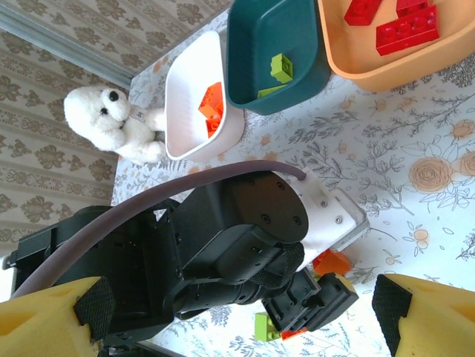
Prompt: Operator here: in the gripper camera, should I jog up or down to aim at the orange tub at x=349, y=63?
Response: Up.

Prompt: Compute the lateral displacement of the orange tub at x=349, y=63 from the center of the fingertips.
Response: 14.8 centimeters to the right.

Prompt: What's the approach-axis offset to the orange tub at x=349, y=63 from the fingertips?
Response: 34.2 centimeters.

